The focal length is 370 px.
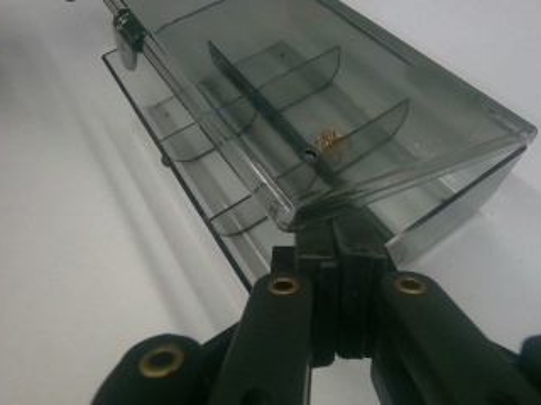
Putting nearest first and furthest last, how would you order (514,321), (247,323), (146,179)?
1. (247,323)
2. (514,321)
3. (146,179)

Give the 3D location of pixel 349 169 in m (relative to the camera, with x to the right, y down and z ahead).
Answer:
(0.042, -0.018, 0.196)

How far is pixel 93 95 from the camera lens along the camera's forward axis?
0.855ft

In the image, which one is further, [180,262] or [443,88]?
[180,262]

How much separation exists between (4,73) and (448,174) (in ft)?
1.062

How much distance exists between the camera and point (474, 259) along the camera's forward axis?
165 millimetres

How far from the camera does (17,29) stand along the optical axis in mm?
318

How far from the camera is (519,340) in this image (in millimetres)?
145

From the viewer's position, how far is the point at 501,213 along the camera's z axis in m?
0.175

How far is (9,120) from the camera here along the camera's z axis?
0.257 m

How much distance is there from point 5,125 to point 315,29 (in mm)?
217

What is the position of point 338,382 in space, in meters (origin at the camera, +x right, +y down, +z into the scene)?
(0.028, 0.072, 0.146)

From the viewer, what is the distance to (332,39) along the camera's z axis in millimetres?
218

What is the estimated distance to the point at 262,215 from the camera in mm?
190

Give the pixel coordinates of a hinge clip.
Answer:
(125, 41)

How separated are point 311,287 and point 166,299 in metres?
0.122

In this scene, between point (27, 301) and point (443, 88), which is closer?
point (443, 88)

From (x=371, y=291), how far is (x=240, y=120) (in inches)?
6.58
